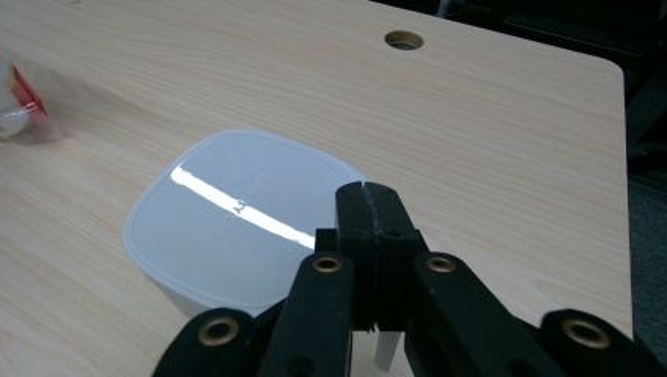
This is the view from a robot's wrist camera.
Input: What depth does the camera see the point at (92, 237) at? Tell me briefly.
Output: 245 mm or so.
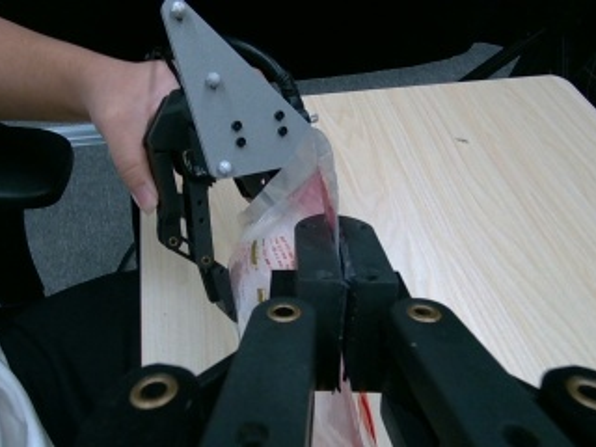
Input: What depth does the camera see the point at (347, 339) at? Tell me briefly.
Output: 83 mm or so.
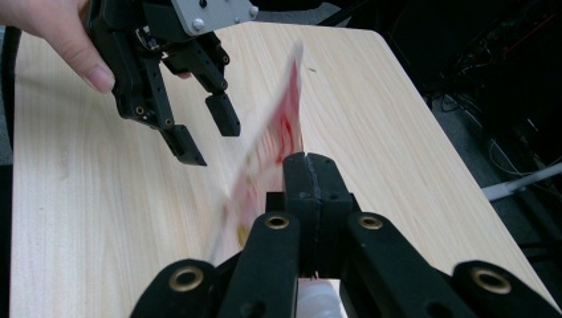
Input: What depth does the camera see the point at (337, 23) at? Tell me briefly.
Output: 1320 mm or so.
